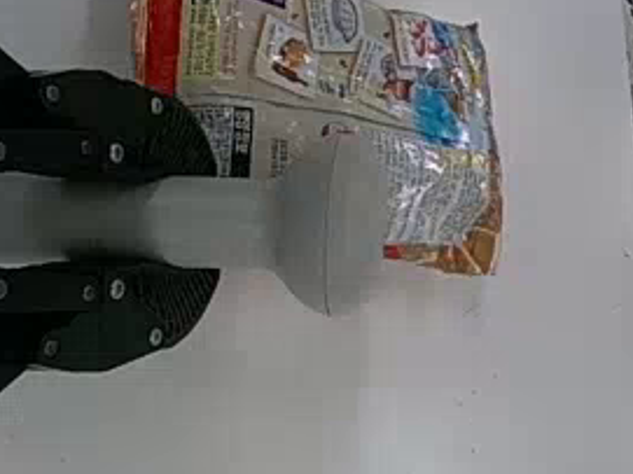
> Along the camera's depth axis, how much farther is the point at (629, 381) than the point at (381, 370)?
The point at (629, 381) is farther from the camera than the point at (381, 370) by 8.8 centimeters.
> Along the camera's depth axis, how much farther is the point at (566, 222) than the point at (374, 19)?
The point at (566, 222) is farther from the camera than the point at (374, 19) by 12.4 centimeters.
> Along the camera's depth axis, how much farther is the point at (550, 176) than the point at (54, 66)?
The point at (550, 176) is farther from the camera than the point at (54, 66) by 13.6 centimeters.
